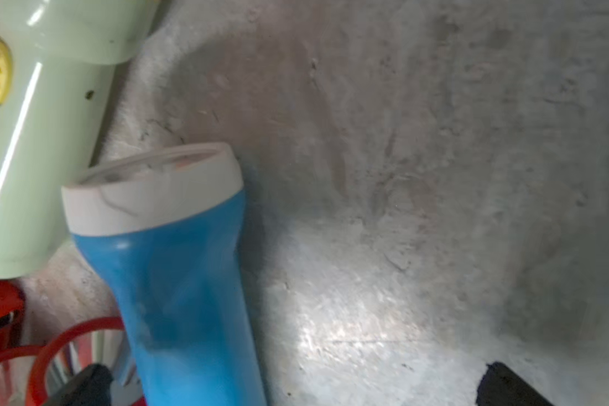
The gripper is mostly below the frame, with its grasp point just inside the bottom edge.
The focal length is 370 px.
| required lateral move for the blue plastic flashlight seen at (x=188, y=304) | Left. |
